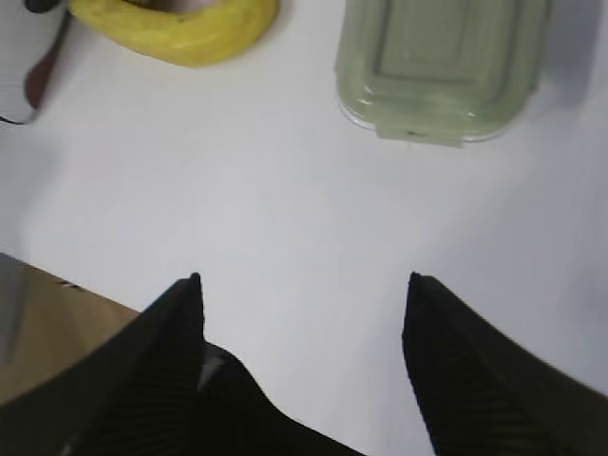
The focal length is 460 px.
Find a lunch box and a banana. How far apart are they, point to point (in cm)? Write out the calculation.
Lunch box: at (442, 62), depth ≈ 24.3 cm
Banana: at (180, 28), depth ≈ 32.8 cm
Difference in the image plane ≈ 16.6 cm
Depth difference = 32.8 − 24.3 = 8.5 cm
Distance = √(difference in the image plane² + depth difference²) = √(16.6² + 8.5²) = 18.6 cm
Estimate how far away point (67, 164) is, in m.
0.410
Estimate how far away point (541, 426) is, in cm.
6.1
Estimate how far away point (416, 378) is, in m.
0.111
